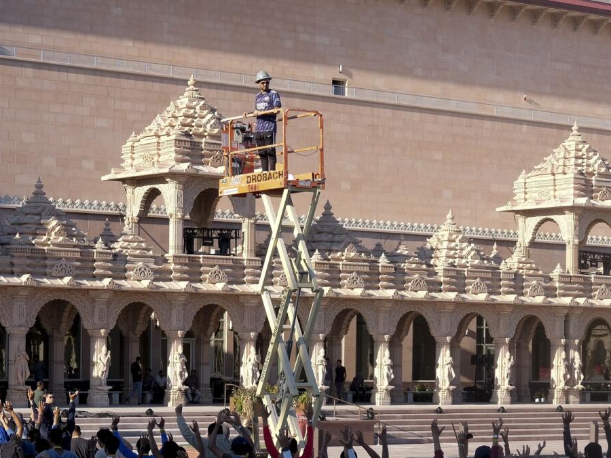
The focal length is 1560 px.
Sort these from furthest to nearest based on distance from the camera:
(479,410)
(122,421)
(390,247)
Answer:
(390,247) → (479,410) → (122,421)

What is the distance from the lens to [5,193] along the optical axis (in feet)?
167

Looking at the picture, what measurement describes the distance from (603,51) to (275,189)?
40.8 m

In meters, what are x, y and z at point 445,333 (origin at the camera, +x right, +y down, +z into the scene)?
(4.56, 3.40, 50.71)

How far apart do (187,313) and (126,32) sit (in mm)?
14115

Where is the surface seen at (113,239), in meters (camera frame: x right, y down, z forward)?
(-5.91, 0.31, 47.91)

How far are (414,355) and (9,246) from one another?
65.2ft

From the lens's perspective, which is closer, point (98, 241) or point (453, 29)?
point (98, 241)

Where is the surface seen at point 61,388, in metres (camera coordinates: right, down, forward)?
(-7.27, 4.75, 46.26)

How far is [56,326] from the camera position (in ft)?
155

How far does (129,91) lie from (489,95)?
17.0 metres

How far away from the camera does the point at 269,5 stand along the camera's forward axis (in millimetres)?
58954

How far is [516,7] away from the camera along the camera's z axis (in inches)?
2573

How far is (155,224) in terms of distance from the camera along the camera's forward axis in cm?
5139

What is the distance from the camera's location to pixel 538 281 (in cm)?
5257

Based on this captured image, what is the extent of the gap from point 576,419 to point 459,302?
5271mm

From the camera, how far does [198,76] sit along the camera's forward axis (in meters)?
56.3

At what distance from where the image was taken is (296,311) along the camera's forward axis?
1209 inches

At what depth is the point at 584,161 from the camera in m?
55.2

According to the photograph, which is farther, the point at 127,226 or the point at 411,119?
the point at 411,119

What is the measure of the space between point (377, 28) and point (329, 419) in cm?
2259

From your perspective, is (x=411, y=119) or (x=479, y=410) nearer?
(x=479, y=410)

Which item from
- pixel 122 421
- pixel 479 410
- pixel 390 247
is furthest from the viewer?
pixel 390 247
